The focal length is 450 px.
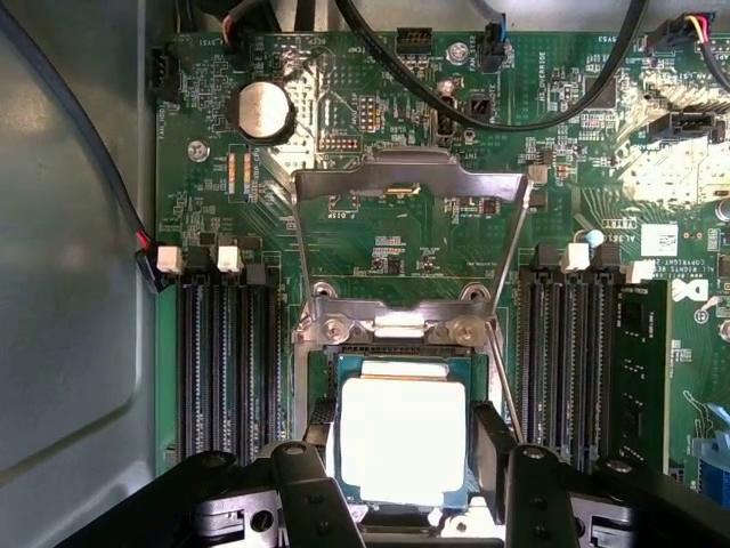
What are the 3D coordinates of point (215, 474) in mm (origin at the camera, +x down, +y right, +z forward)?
(40, -30, 91)

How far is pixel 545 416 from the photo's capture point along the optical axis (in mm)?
161

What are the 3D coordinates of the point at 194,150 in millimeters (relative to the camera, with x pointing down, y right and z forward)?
(-47, -63, 165)

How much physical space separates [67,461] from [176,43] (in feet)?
0.473

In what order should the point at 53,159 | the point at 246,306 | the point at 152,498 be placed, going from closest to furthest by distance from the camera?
the point at 152,498
the point at 53,159
the point at 246,306

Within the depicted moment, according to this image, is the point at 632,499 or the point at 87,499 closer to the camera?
the point at 632,499

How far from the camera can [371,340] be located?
16.0 centimetres

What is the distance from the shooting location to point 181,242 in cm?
16.6

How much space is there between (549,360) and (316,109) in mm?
124

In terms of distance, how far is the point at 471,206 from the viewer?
163 millimetres

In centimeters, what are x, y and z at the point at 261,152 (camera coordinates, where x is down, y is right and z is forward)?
(-4.6, -3.8, 16.4)

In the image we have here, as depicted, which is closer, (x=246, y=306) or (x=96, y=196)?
(x=96, y=196)

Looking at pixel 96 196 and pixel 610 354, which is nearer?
pixel 96 196

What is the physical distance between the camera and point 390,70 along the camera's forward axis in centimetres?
13.9

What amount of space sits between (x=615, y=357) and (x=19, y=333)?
0.178 meters

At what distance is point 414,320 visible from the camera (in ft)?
0.511

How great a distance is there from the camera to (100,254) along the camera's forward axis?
0.137 metres

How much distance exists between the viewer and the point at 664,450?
0.131 metres

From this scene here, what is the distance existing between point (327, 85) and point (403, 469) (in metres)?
0.137

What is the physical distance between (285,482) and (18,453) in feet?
0.231

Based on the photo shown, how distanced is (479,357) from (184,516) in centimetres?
11.2

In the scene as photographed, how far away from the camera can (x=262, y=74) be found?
16.4 cm

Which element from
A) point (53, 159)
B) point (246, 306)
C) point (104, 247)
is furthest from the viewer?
point (246, 306)
